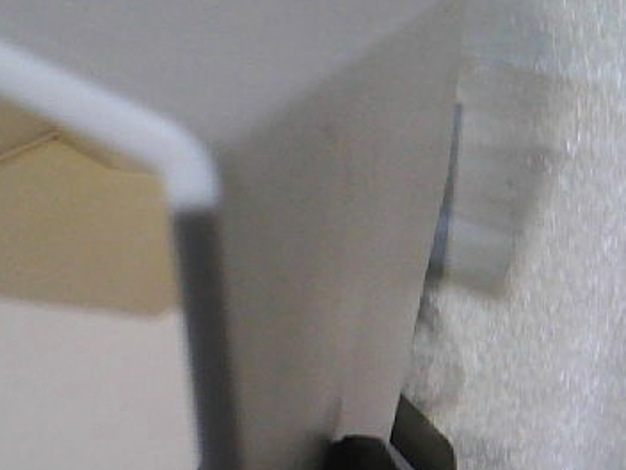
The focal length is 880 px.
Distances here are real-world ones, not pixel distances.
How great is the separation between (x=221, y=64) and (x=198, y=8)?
23 mm

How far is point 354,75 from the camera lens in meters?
0.104

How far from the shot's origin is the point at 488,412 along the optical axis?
67.9cm

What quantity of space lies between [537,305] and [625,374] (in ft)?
0.277

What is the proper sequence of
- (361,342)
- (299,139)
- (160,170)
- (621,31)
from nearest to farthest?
(160,170), (299,139), (361,342), (621,31)

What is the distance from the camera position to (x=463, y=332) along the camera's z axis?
74.3cm

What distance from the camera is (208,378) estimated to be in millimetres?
71

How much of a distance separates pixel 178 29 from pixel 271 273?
0.030 metres

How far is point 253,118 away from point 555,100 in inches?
25.78

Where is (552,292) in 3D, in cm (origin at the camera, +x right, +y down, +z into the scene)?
(19.1, 4.7, 71.0)

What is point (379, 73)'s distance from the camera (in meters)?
0.119

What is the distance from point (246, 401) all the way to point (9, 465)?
258 millimetres

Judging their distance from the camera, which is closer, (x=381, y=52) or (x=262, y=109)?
(x=262, y=109)

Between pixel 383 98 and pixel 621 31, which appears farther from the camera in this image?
pixel 621 31

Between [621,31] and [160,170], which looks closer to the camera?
[160,170]

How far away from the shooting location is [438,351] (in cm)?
67.9

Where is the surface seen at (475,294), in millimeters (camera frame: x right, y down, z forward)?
(135, 50, 734)

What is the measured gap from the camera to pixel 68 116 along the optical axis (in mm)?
70

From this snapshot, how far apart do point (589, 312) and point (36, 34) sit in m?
0.671

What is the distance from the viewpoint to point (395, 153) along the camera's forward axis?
150mm

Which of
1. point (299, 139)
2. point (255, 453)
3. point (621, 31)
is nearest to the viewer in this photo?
point (299, 139)

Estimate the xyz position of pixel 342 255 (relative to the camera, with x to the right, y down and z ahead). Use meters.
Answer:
(0.004, 0.003, 0.118)

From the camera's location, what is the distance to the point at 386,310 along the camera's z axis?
0.627 ft
